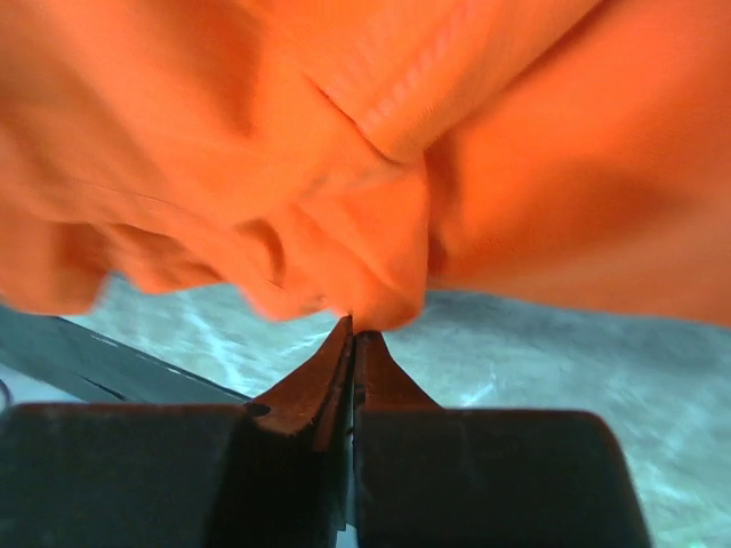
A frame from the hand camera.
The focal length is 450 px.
Hey, which is nearer the camera, the spot at 192,309 or the spot at 160,444?
the spot at 160,444

Say the depth of the spot at 6,329.
14.3 in

what is the distance from camera to the spot at 433,240 minus the distance to the spot at 687,214
1.1 in

does the spot at 335,523 sit closer to the lens than the spot at 263,22 does
Write 1 for yes and 0 for no.
1

Please determine how far apart the spot at 192,309 and the spot at 263,22 are.
6.2 in

Please compute the straight-line distance between the spot at 433,240 and the spot at 335,523.
2.9 in

